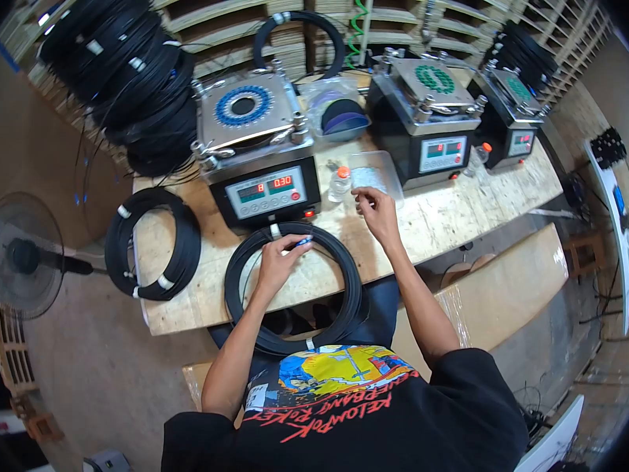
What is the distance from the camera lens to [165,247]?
59.9 cm

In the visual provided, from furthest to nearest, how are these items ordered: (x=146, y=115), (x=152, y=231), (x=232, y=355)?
1. (x=152, y=231)
2. (x=146, y=115)
3. (x=232, y=355)

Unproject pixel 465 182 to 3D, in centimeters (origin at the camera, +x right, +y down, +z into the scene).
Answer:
(48.5, -16.7, 64.8)

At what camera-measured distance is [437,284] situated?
138.5cm

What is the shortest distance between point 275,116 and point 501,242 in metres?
1.752

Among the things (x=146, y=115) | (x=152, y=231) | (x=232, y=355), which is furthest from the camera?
(x=152, y=231)

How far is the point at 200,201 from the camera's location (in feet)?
2.030

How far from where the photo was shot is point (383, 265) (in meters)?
0.594

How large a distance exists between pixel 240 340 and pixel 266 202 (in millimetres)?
283

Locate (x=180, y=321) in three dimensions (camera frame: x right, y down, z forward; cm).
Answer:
(-35.7, 23.1, 54.3)

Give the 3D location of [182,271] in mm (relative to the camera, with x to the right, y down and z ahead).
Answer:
(-318, 86, 516)

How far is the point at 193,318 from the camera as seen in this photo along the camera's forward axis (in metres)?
0.545

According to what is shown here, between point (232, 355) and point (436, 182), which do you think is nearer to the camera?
point (232, 355)

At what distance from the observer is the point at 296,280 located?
587mm

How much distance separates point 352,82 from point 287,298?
2.037 feet

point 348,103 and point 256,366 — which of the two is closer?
point 256,366

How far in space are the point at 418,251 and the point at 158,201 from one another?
2.331ft

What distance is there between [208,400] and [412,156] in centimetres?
65.8

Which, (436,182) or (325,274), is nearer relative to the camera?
(325,274)

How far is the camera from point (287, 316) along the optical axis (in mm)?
855

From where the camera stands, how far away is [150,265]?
583 mm

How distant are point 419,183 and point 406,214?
0.112m

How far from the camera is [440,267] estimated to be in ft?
4.410
